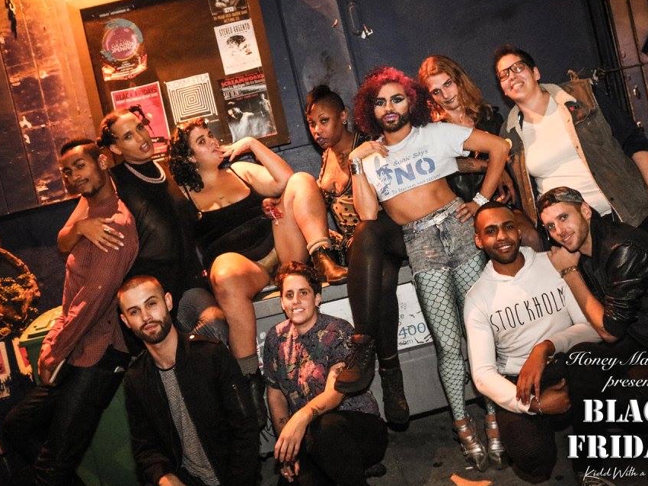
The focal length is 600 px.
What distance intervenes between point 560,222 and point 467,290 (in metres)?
0.82

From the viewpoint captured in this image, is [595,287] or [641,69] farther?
[641,69]

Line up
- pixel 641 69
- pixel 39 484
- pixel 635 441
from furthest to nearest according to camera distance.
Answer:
pixel 641 69 → pixel 39 484 → pixel 635 441

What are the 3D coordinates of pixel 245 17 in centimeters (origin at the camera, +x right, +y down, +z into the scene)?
(-79, -228, 612)

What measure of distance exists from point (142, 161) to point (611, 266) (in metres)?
3.45

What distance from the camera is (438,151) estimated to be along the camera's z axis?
4303 mm

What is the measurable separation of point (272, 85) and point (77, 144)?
225cm

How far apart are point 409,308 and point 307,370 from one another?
1.11 metres

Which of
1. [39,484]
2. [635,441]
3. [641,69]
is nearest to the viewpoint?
[635,441]

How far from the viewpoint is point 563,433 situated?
414 cm

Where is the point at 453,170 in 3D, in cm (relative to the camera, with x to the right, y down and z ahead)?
(95, -54, 438)

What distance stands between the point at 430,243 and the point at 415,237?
0.40 ft

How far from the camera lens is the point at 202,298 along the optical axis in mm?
4468

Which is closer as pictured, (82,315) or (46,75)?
(82,315)

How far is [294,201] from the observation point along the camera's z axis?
4.73 metres

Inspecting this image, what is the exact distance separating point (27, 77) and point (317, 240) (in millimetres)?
3713

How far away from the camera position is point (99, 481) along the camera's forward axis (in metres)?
4.59

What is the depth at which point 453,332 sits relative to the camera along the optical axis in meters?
4.08

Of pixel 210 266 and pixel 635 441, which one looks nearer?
pixel 635 441

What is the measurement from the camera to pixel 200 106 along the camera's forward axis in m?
6.16

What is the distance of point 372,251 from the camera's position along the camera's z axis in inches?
161

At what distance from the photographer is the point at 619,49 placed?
6062 mm

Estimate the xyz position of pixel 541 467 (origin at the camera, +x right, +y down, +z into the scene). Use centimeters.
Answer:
(131, 135, 356)
